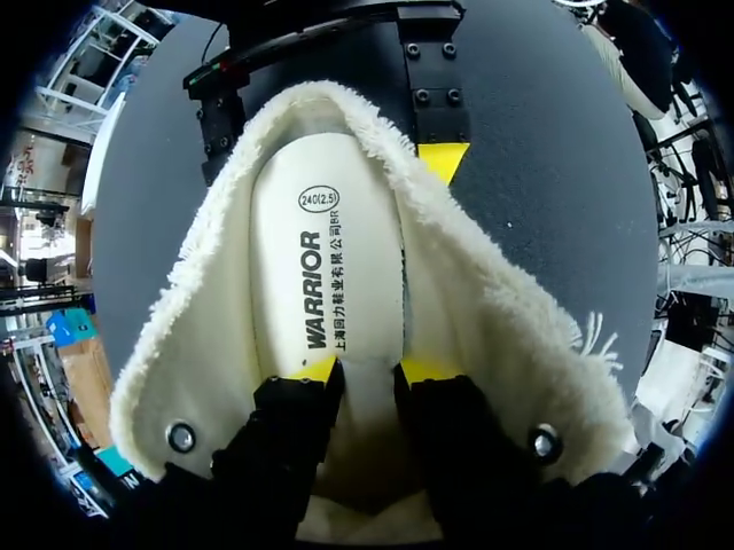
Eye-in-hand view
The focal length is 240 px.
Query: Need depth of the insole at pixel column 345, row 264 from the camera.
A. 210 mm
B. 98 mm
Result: B. 98 mm
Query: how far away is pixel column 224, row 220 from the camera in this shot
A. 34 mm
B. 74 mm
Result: B. 74 mm
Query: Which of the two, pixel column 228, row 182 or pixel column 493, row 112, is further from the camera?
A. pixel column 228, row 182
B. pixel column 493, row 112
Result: B. pixel column 493, row 112
